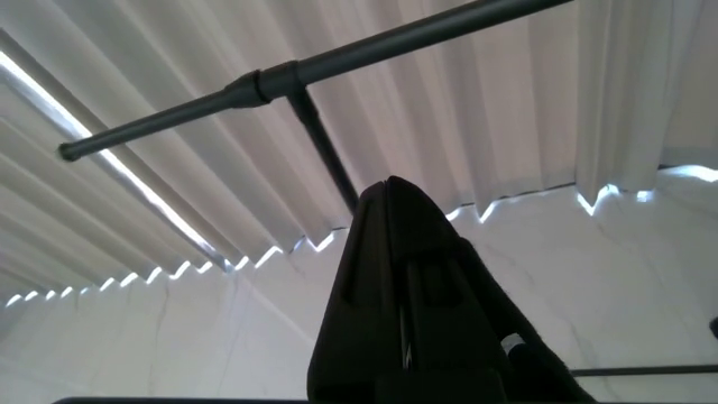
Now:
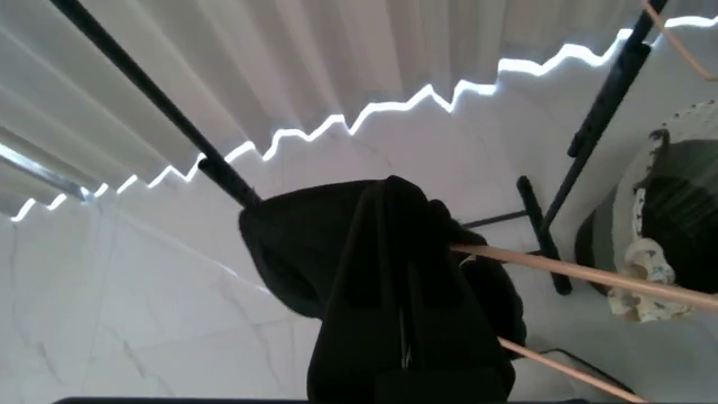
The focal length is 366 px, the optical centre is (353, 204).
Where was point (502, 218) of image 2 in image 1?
[691, 369]
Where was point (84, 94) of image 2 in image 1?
[252, 184]
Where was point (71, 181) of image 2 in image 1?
[219, 253]
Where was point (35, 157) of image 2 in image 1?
[200, 231]
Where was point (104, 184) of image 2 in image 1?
[246, 257]
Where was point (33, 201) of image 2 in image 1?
[188, 263]
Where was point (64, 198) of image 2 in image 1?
[211, 265]
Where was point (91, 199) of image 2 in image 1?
[231, 271]
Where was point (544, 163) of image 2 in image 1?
out of view
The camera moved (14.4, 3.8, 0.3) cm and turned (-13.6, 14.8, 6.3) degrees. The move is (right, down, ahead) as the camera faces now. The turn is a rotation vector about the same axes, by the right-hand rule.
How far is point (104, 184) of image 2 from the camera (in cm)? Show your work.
Match in image 1: (246, 257)
Lens distortion: small
Corrected for the turn = (246, 257) rotated by (13.6, -14.8, -6.3) degrees = (136, 189)
Disparity in x = 136 − 104 = 32 px
Pixels from centre = 136 − 353 = -217 px
Depth = (focal length × move right − pixels from centre × move ahead) / disparity = (366 × 14.4 − (-217) × 0.3) / 32 = (5270.4 − (-65.1)) / 32 = 5335.5 / 32 = 166.7 cm
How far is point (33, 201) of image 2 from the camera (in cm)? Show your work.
Match in image 1: (188, 263)
Lens distortion: small
Corrected for the turn = (188, 263) rotated by (13.6, -14.8, -6.3) degrees = (65, 204)
Disparity in x = 65 − 33 = 32 px
Pixels from centre = 65 − 353 = -288 px
Depth = (focal length × move right − pixels from centre × move ahead) / disparity = (366 × 14.4 − (-288) × 0.3) / 32 = (5270.4 − (-86.4)) / 32 = 5356.8 / 32 = 167.4 cm
